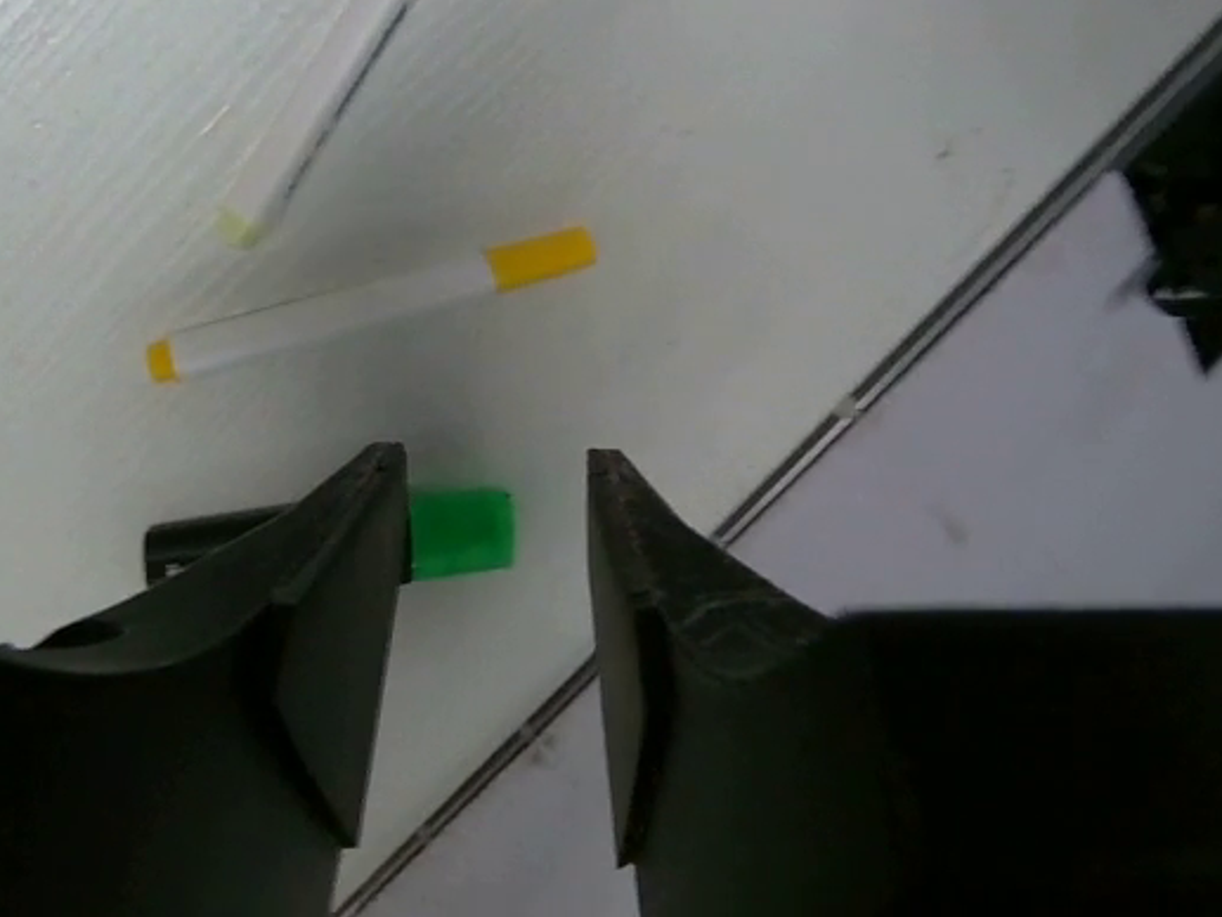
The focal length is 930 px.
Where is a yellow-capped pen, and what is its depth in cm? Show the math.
Location: (514, 265)
Endpoints: (146, 364), (594, 243)
Apparent size = √((594 − 146)² + (364 − 243)²) = 464 px
Actual size ≈ 12.5 cm
Depth = focal length × actual size ÷ apparent size = 930 × 12.5 ÷ 464 = 25.1 cm
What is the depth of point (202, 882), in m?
0.07
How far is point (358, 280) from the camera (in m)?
0.25
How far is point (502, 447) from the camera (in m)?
0.28
